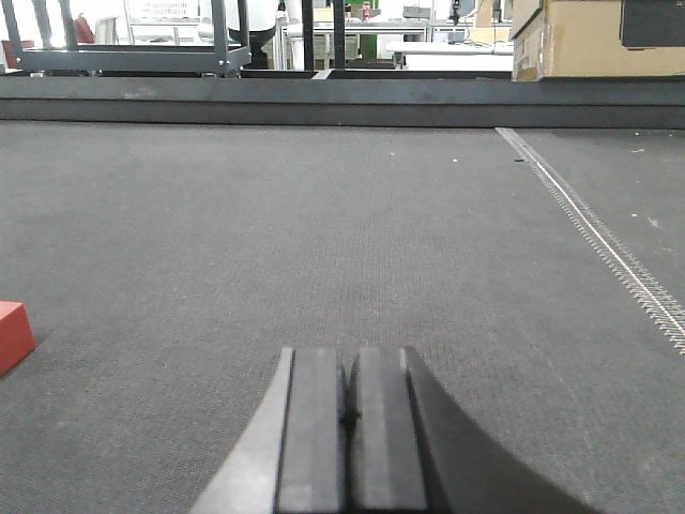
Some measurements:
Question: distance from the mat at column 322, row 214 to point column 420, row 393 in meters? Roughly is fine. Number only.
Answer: 0.49

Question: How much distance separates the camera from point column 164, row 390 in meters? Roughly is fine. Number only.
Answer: 0.32

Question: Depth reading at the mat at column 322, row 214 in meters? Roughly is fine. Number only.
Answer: 0.58

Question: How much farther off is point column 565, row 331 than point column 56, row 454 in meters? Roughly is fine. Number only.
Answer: 0.10

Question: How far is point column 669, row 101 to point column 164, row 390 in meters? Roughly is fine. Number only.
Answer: 0.90

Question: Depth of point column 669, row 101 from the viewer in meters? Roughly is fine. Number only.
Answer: 0.87

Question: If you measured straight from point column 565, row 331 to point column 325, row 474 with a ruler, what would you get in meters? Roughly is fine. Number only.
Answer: 0.33

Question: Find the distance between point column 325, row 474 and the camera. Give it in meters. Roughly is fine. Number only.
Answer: 0.08

